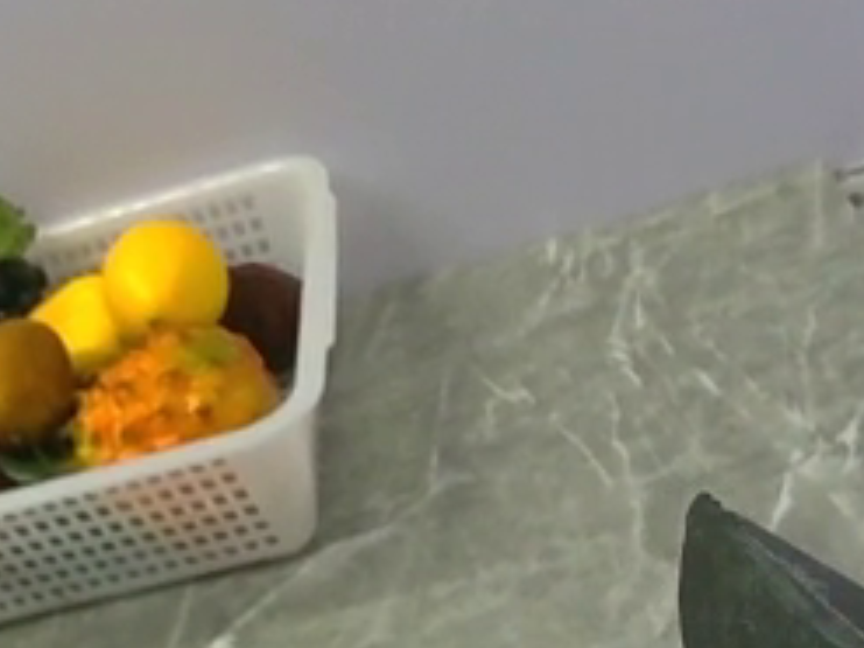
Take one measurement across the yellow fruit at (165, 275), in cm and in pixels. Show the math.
Actual span ≈ 6.5 cm
Edges: (105, 289), (224, 263)
Apparent span = √((224 - 105)² + (289 - 263)²) = 122 px
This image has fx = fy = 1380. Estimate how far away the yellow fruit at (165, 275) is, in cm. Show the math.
Distance = focal length · actual span / apparent span = 1380 · 6.5 / 122 = 73.5 cm
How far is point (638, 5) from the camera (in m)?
0.76
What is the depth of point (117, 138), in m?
0.80
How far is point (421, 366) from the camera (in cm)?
77.4
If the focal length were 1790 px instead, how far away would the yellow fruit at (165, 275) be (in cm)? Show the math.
Distance = focal length · actual span / apparent span = 1790 · 6.5 / 122 = 95.4 cm
